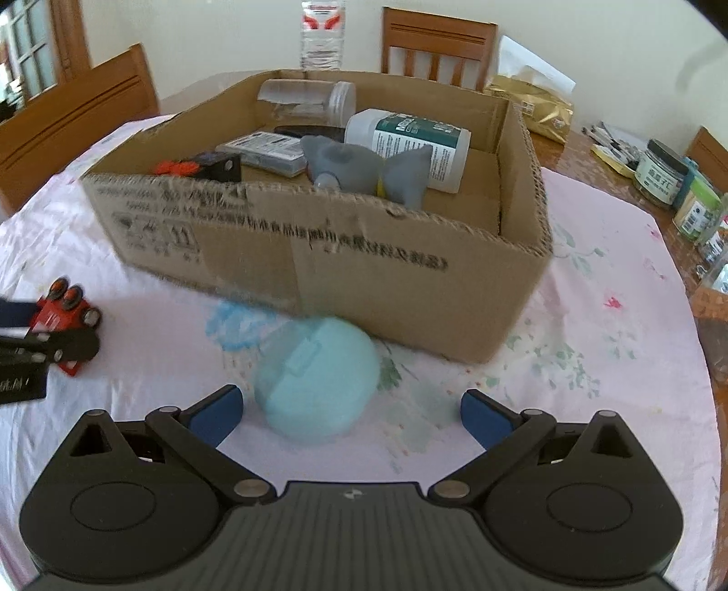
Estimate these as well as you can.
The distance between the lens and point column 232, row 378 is 155 mm.
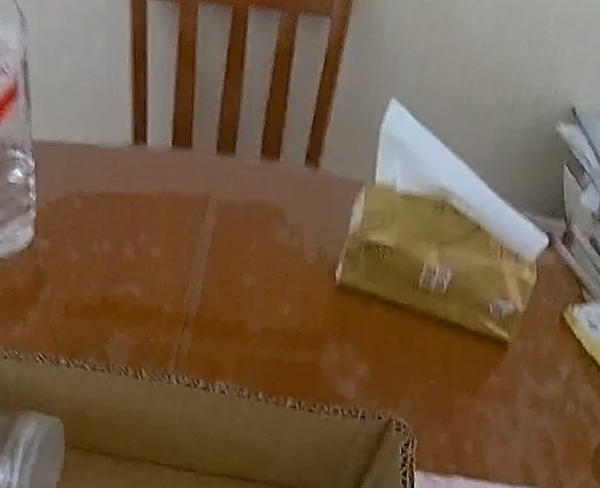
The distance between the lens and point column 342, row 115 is 1201 mm.
